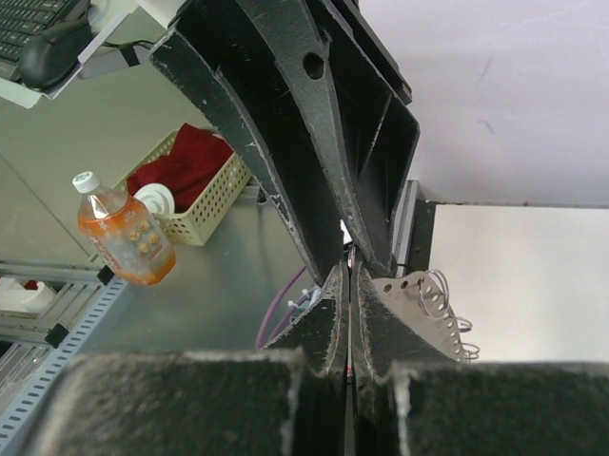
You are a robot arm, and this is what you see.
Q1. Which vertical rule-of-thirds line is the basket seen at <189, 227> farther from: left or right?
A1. Right

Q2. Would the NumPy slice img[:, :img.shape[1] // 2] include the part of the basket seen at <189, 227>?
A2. Yes

